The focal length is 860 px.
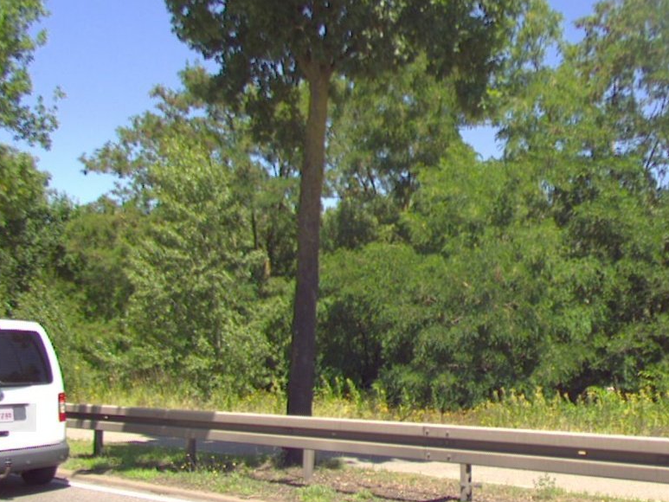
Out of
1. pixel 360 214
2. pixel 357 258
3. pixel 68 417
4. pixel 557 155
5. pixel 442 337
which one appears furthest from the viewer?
pixel 360 214

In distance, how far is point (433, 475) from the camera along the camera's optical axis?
31.8 feet

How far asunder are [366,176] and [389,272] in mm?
10371

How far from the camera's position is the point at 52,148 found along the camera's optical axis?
18.6 m

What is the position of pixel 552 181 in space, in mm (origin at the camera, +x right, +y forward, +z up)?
(5074, 19822, 1562)

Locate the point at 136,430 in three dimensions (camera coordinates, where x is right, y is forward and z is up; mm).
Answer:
(-2295, 10221, -2051)

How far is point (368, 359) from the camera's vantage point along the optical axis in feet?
97.7

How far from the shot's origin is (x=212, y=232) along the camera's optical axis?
77.4 feet

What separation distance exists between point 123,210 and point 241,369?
12.8 meters

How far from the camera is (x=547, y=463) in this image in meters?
6.28

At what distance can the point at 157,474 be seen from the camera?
9.77 m

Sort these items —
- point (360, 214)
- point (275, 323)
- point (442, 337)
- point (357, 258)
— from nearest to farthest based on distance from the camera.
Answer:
point (442, 337)
point (357, 258)
point (275, 323)
point (360, 214)

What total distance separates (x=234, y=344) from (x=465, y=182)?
723 cm

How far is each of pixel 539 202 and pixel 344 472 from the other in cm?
1400

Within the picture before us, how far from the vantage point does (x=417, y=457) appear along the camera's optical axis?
7.22 metres

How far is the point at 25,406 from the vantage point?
7809 millimetres

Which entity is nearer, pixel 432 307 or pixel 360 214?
pixel 432 307

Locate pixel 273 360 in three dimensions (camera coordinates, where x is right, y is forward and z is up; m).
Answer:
(-1.63, 23.86, -2.94)

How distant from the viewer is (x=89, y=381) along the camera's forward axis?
8919mm

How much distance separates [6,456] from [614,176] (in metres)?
17.0

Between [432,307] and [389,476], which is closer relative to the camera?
[389,476]

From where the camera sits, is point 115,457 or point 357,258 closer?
point 115,457

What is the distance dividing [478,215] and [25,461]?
546 inches
